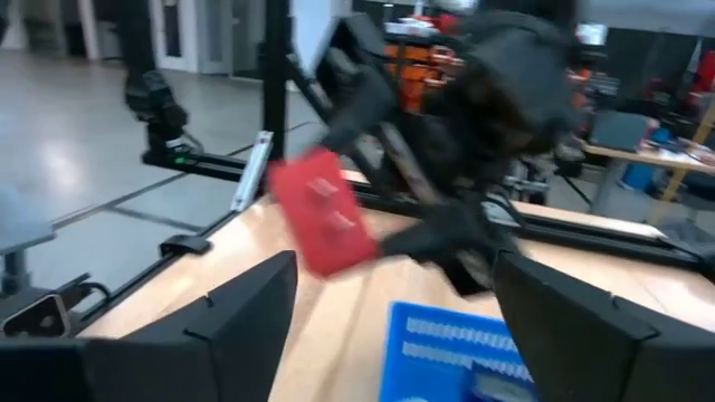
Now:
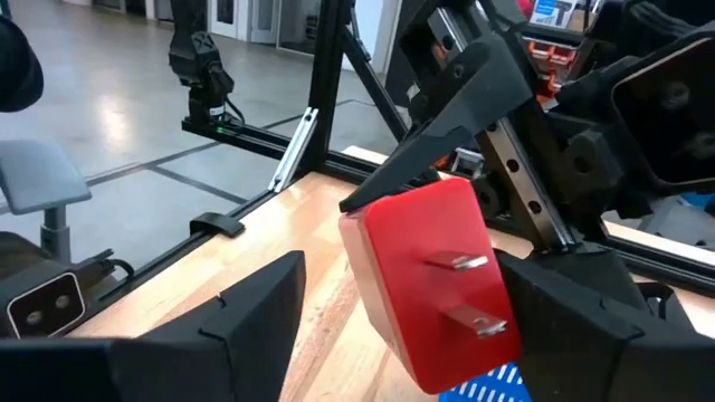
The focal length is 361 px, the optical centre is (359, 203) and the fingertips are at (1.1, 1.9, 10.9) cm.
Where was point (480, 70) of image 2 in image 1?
[361, 91]
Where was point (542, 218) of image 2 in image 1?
[424, 189]
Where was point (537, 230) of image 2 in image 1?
[422, 198]
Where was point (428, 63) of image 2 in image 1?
[333, 86]
